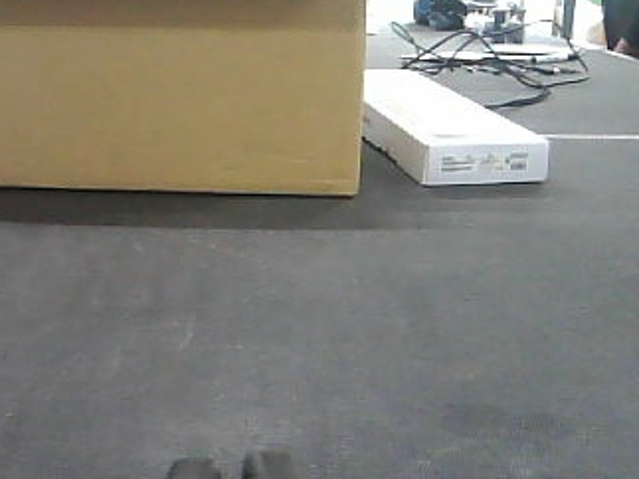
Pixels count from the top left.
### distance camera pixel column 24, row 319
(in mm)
652 mm

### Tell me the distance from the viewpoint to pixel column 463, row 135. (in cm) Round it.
108 cm

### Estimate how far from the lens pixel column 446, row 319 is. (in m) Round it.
0.68 m

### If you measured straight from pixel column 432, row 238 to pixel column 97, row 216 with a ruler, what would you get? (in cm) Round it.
31 cm

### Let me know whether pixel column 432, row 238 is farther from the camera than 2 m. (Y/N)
N

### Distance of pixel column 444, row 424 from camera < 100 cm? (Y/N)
Y

